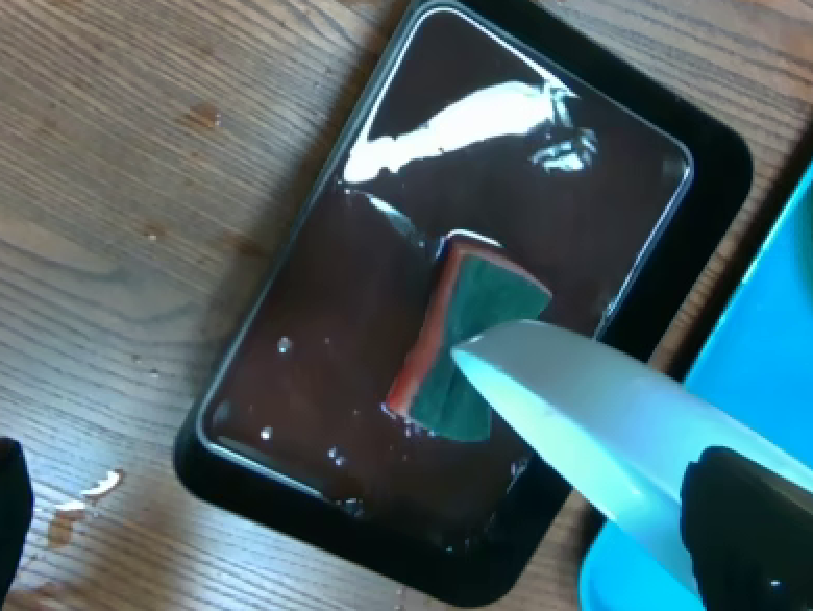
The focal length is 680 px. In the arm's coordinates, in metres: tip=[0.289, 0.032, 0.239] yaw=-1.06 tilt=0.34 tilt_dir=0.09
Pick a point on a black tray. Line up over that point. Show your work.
Black tray: pixel (465, 578)
Spot straight below the gripper: (286, 235)
Gap right in the picture ≈ 0.093 m
Gap up in the picture ≈ -0.185 m
Picture right, in the arm's axes = (cos(yaw), sin(yaw)) = (cos(-1.06), sin(-1.06)) = (0.489, -0.872)
Picture up, in the arm's axes = (-sin(yaw), cos(yaw)) = (0.872, 0.489)
Move = gap right · picture right + gap up · picture up = 0.093 · (0.489, -0.872) + (-0.185) · (0.872, 0.489) = (-0.116, -0.172) m
New position = tip + move = (0.289, 0.032) + (-0.116, -0.172) = (0.173, -0.140) m
Distance to move = √((-0.116)² + (-0.172)²) = 0.207 m
Lined up before the move (within 0.02 m)? 0.207 ≥ 0.02, so no
